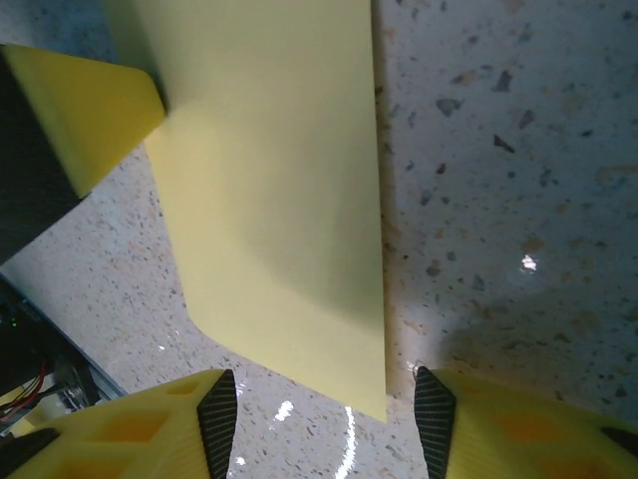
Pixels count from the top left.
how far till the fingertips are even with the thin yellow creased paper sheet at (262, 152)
36 mm
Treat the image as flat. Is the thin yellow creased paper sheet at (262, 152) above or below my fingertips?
above
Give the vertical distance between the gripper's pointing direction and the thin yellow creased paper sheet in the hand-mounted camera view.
up: 48 mm
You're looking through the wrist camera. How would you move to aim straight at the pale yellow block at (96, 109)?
left: 59 mm, up: 59 mm
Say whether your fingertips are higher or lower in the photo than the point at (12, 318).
lower
